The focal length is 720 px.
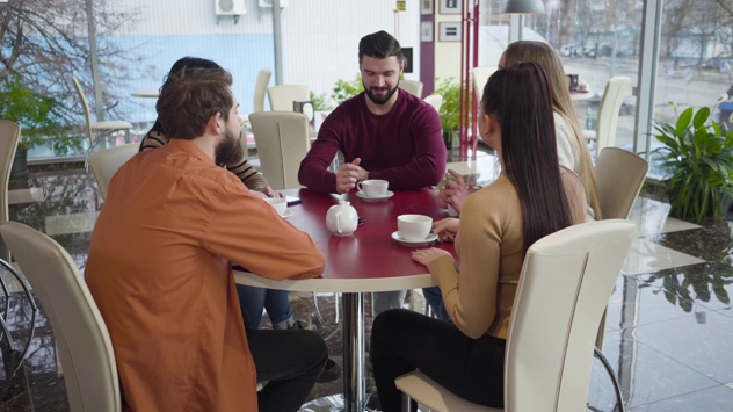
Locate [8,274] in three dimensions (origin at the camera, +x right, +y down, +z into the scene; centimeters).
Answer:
(-212, 41, 429)

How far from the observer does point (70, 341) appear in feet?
5.61

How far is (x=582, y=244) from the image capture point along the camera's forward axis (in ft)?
5.02

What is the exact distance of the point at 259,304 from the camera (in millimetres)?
2751

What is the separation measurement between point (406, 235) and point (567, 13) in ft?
21.0

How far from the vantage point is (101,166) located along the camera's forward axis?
2726 millimetres

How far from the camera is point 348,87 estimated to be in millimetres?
8226

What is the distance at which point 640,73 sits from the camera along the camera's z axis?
6.36 meters

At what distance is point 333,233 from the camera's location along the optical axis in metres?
2.17

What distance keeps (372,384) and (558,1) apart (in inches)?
240

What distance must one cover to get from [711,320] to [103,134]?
6172 mm

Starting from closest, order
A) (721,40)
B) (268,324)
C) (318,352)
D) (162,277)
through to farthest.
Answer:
(162,277)
(318,352)
(268,324)
(721,40)

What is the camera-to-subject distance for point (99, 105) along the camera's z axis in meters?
8.07

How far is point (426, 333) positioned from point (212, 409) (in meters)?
0.59

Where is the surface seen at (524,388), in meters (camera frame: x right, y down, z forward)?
(0.36, 0.41, 1.62)

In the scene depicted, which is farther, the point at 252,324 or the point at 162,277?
the point at 252,324

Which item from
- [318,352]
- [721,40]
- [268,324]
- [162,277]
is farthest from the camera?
[721,40]

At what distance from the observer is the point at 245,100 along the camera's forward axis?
8759 mm

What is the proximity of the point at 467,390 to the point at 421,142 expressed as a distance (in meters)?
1.39

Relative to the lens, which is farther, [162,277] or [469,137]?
[469,137]

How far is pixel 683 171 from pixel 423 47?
452cm

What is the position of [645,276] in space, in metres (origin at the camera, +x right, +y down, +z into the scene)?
(1.56, 0.40, 4.04)
